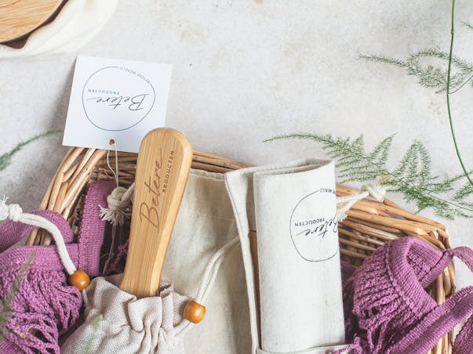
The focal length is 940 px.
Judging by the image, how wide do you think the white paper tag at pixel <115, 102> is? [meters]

0.06 meters

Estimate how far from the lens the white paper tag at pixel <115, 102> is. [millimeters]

567 millimeters

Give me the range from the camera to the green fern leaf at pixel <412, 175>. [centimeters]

56 centimeters

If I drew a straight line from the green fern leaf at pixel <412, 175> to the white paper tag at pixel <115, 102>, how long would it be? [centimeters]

18 centimeters

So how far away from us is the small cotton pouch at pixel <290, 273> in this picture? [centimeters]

48 centimeters

